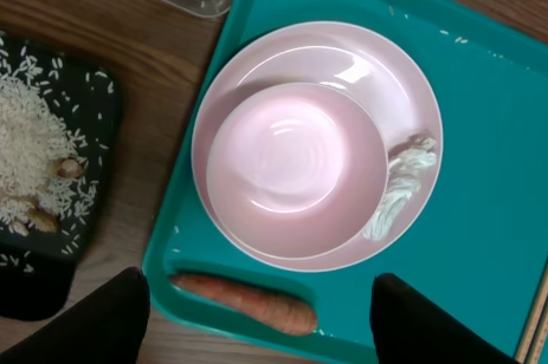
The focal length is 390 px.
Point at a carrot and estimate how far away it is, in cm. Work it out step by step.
Pixel: (242, 300)
Edges: (180, 274), (316, 325)
Apparent span = √((316 − 180)² + (325 − 274)²) = 145 px
Physical span ≈ 11.7 cm
Distance from the camera = focal length × physical span / apparent span = 390 × 11.7 / 145 = 31.5 cm
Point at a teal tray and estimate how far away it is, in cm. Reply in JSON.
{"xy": [497, 116], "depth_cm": 31.0}
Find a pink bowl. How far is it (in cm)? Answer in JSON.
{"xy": [295, 163], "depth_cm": 29.2}
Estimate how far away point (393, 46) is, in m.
0.267
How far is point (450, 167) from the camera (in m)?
0.315
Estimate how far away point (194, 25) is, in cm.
27.3
